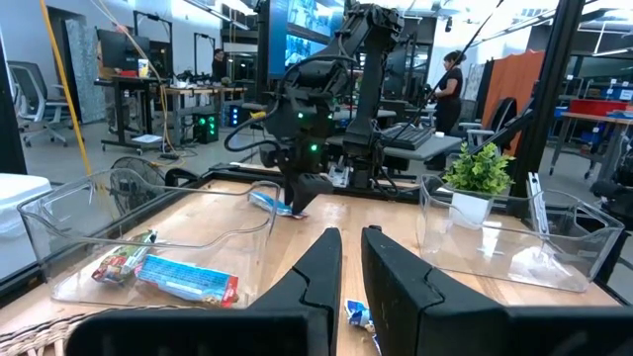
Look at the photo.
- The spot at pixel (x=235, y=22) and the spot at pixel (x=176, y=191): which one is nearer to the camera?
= spot at pixel (x=176, y=191)
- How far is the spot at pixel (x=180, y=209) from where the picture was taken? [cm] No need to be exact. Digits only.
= 61
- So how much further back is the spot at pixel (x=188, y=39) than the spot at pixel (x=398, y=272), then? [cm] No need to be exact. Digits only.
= 462
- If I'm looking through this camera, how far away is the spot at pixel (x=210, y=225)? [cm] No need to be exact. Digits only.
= 56
